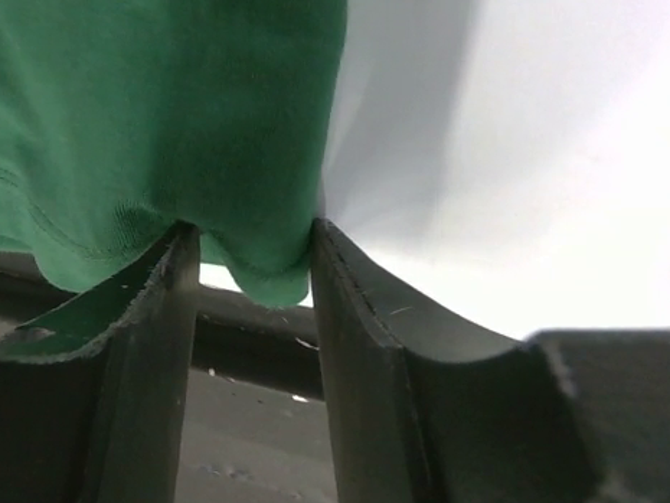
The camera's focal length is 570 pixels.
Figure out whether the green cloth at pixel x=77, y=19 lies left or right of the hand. left
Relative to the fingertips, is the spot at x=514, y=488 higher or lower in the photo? lower
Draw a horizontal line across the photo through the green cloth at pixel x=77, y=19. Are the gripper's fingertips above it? no
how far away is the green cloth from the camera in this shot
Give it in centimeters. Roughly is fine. 12
